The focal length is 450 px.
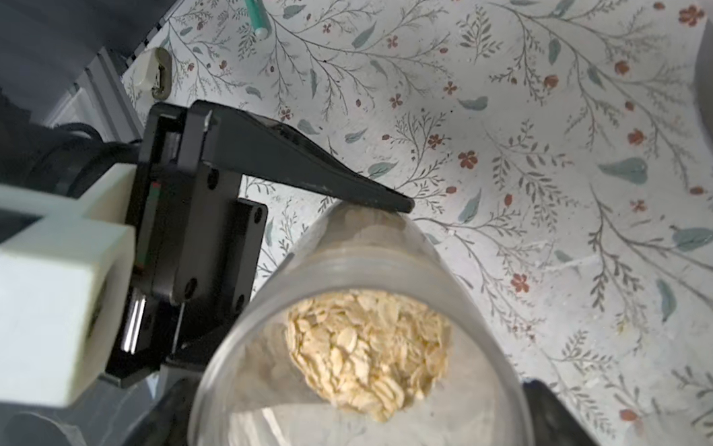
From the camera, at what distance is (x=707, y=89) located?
0.970ft

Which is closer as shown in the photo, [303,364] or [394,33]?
[303,364]

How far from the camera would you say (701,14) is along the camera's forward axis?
0.327 m

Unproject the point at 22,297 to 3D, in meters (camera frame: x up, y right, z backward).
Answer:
(-0.013, -0.067, -0.096)

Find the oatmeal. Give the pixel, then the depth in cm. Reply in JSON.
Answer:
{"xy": [370, 356], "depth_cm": 14.8}

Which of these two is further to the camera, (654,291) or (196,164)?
(654,291)

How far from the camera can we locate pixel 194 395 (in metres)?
0.094

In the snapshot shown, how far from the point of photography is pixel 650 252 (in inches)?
12.89

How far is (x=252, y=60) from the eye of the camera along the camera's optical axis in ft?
1.751

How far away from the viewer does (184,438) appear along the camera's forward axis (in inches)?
3.55

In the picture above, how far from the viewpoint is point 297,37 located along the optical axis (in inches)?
19.98

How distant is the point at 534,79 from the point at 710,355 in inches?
8.73

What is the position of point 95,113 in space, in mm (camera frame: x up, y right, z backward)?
(150, -375, -646)

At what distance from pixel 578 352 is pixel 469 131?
18.3 centimetres

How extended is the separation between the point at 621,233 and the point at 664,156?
62 millimetres

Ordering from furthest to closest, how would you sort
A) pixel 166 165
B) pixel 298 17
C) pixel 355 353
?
pixel 298 17
pixel 166 165
pixel 355 353

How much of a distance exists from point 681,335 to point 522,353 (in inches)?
4.16

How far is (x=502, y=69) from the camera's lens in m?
0.393
